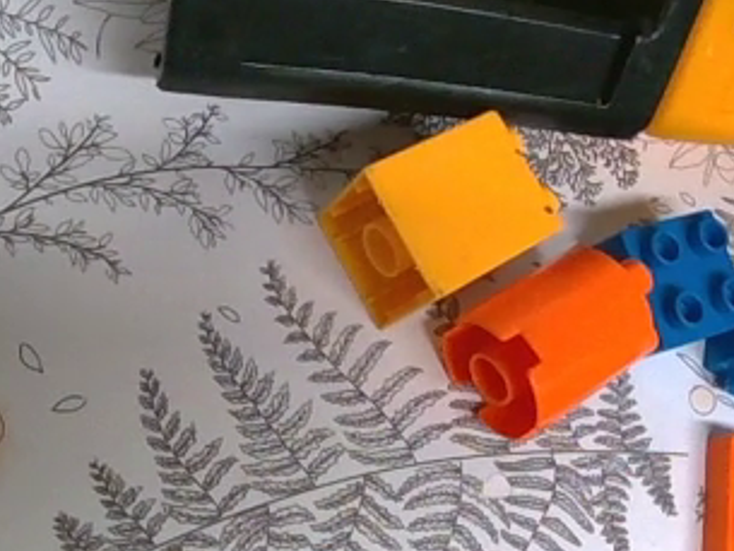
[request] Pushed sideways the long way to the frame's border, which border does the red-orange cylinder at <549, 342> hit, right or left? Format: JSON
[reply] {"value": "left"}
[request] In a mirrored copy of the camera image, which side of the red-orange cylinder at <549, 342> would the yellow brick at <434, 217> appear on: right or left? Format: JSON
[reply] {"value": "right"}
